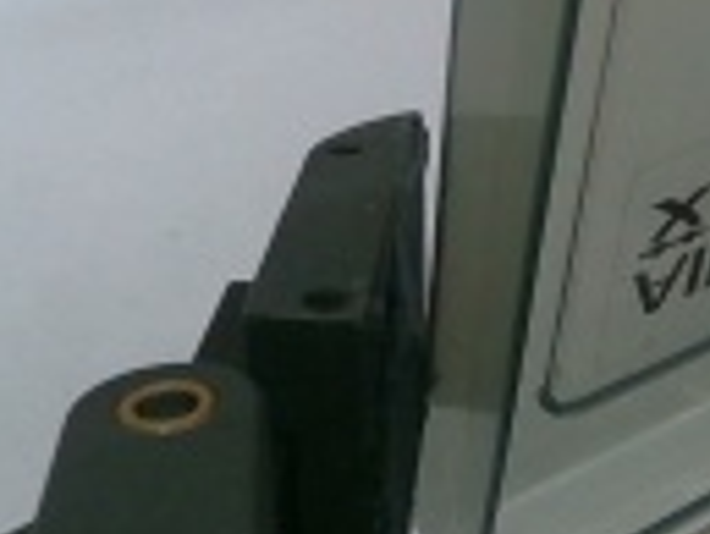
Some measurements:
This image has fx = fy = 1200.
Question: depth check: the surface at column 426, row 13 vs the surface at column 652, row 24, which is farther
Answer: The surface at column 426, row 13

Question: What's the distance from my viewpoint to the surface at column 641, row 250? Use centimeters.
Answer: 9.2 centimeters

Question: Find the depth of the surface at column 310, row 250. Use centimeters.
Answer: 8.6 centimeters

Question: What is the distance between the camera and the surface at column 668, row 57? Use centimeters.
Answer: 8.4 centimeters

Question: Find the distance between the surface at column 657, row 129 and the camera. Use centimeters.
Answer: 8.7 centimeters

